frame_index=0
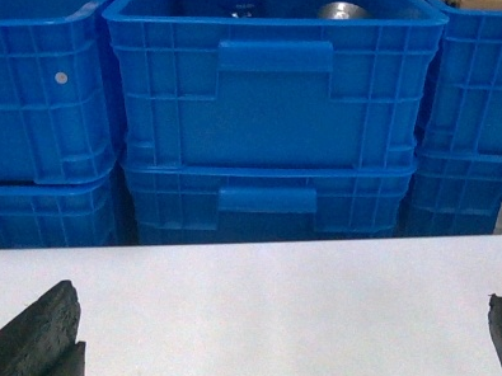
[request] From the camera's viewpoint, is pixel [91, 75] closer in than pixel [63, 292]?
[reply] Nope
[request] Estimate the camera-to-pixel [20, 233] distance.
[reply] 52.0 centimeters
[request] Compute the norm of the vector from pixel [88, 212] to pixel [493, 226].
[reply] 46.6 centimeters
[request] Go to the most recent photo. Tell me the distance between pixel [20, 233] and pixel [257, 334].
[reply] 26.8 centimeters
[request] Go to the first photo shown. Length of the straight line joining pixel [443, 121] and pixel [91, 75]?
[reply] 36.3 centimeters
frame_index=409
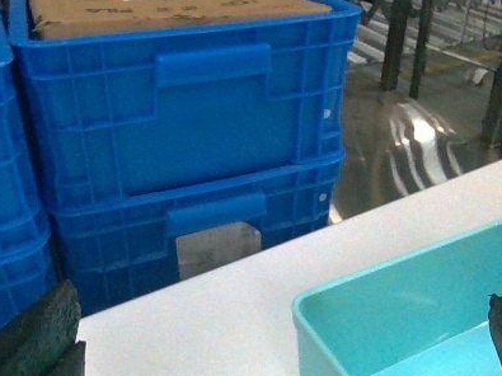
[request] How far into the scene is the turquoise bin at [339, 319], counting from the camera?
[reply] 33.3 centimeters
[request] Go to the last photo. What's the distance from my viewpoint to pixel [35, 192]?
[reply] 43.5 centimeters
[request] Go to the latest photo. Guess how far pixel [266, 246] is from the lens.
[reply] 59.1 centimeters
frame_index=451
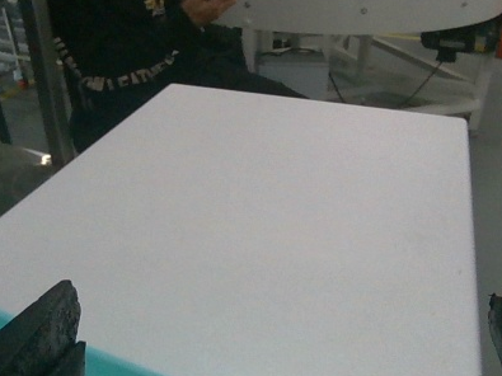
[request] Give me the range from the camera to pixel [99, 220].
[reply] 55.1 centimeters
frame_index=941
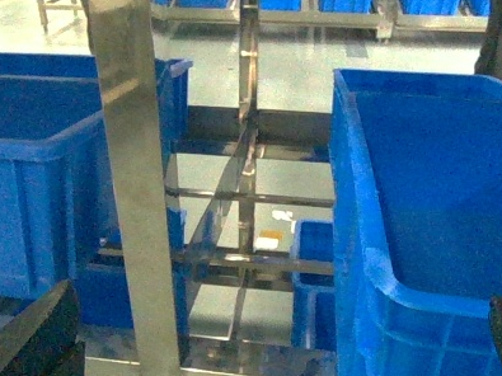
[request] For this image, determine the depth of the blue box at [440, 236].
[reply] 64.2 centimeters
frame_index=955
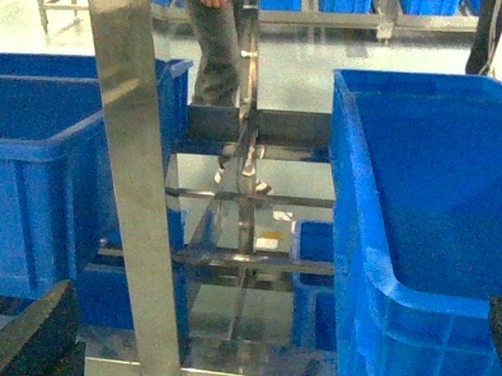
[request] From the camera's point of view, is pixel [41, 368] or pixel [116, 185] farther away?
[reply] Pixel [116, 185]
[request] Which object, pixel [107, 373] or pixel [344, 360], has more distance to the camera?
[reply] Pixel [107, 373]
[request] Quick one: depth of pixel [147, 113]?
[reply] 32.5 centimeters
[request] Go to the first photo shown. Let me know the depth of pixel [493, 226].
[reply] 62.0 centimeters
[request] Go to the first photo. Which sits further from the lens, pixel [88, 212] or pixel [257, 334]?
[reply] Pixel [88, 212]
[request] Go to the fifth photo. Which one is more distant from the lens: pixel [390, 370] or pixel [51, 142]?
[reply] Pixel [51, 142]
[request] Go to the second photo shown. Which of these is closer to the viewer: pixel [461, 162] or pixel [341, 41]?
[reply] Pixel [341, 41]
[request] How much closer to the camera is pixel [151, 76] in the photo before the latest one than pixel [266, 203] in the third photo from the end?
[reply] 26.0 centimeters
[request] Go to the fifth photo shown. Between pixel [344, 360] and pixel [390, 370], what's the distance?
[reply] 9.4 centimeters
